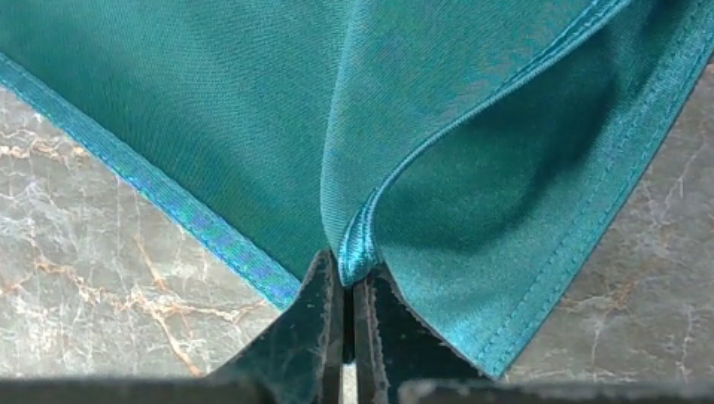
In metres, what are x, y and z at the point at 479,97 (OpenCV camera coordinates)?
(0.032, -0.028, 0.170)

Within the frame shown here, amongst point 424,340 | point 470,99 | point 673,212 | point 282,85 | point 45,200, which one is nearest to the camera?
point 424,340

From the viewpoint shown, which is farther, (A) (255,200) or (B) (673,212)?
(A) (255,200)

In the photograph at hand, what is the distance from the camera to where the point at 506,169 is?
0.17m

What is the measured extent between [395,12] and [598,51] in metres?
0.06

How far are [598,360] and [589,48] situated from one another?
0.08m

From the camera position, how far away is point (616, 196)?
15.4 centimetres

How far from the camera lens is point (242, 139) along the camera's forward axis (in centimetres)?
20.8

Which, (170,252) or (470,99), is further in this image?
(170,252)

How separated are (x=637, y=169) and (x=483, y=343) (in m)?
0.06

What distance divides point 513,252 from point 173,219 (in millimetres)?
116

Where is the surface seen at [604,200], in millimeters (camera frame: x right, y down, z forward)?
(60, 0, 156)

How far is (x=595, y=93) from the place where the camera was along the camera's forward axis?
0.16 metres

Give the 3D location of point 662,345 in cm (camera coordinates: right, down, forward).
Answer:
(7.4, 3.5, 15.5)

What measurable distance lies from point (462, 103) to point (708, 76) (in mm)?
58

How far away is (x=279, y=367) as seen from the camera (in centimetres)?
8.2

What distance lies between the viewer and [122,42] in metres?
0.23

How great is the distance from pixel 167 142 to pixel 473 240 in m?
0.11

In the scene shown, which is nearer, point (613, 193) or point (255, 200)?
point (613, 193)

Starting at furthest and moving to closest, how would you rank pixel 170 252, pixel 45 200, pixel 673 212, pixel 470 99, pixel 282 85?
pixel 45 200, pixel 170 252, pixel 282 85, pixel 470 99, pixel 673 212

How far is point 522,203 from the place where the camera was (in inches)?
6.61

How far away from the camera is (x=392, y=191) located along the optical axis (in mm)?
179

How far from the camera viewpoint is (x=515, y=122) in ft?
0.54
